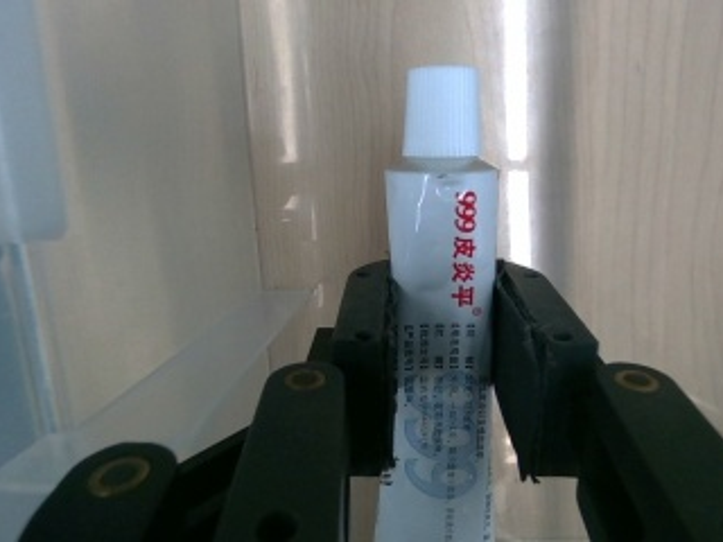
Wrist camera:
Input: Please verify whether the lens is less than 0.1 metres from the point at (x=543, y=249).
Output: No
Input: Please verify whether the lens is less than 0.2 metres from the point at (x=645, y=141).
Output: Yes
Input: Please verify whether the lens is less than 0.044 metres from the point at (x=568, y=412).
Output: No
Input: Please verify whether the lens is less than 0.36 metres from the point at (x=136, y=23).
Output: Yes
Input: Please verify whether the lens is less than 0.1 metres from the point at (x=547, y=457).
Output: Yes
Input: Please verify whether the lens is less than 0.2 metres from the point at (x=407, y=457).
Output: Yes
